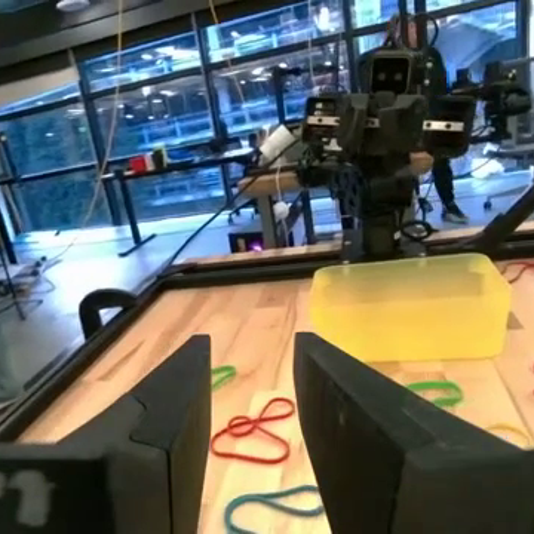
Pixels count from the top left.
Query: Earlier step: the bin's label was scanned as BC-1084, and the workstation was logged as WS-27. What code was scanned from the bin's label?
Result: BC-1084
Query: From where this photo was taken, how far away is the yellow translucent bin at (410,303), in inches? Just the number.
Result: 17.9
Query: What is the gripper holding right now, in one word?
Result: Nothing
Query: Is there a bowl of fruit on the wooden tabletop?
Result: No, there isn't.
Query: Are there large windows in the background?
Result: Yes, large glass windows with dark frames run along the back.
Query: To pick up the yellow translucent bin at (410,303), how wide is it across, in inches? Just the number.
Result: 7.2
